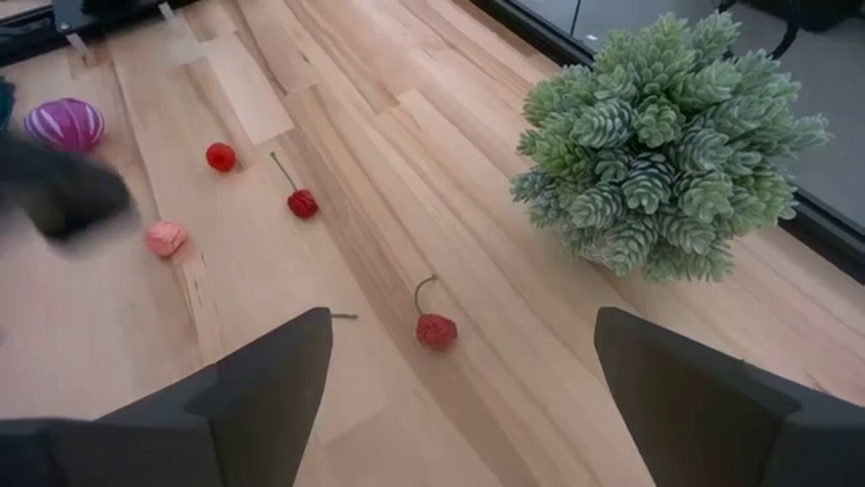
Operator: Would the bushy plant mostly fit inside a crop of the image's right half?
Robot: Yes
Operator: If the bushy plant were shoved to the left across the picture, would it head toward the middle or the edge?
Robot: The middle
